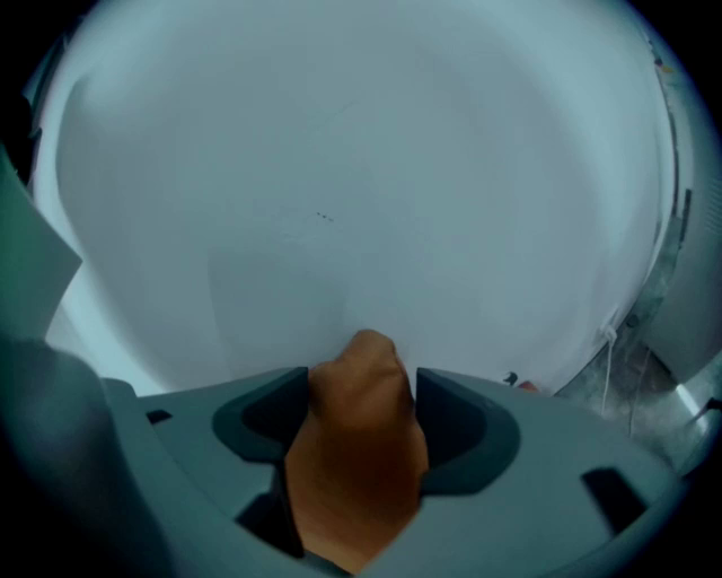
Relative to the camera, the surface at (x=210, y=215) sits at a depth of 8.0 centimeters.
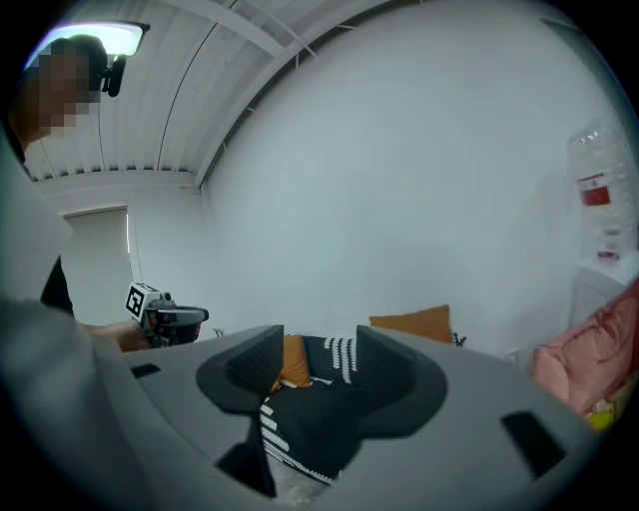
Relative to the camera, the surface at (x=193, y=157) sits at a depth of 135.3 centimeters.
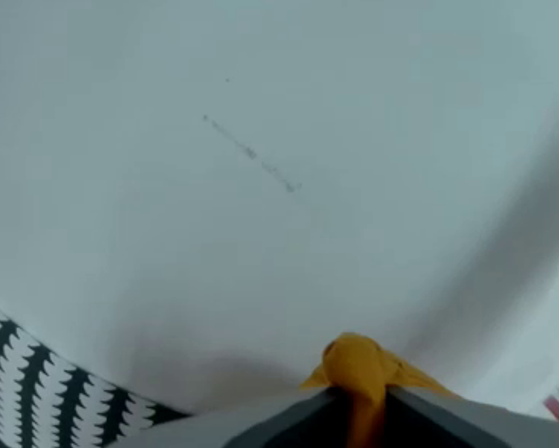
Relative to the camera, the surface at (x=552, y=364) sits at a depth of 38.9 centimeters.
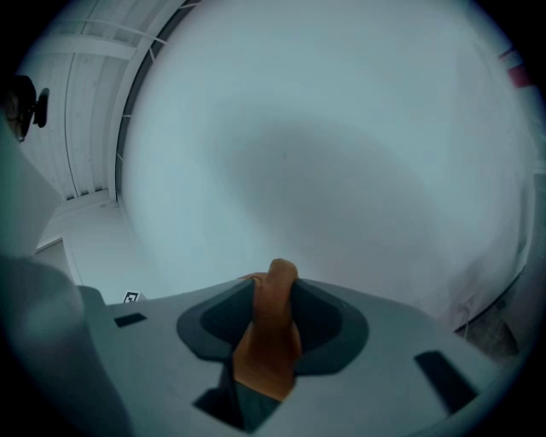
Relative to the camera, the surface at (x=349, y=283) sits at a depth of 32.1 centimeters.
